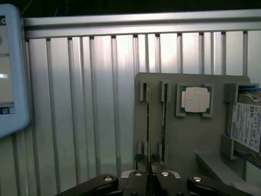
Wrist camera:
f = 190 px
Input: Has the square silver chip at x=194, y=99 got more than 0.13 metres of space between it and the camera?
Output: Yes
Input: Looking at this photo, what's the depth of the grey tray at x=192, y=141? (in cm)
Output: 33.3 centimetres
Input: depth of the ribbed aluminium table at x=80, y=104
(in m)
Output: 0.347 metres
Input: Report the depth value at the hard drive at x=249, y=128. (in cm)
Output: 25.7 centimetres
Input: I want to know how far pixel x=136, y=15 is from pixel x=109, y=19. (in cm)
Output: 4.9 centimetres
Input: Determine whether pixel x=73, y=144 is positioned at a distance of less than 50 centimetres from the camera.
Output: Yes
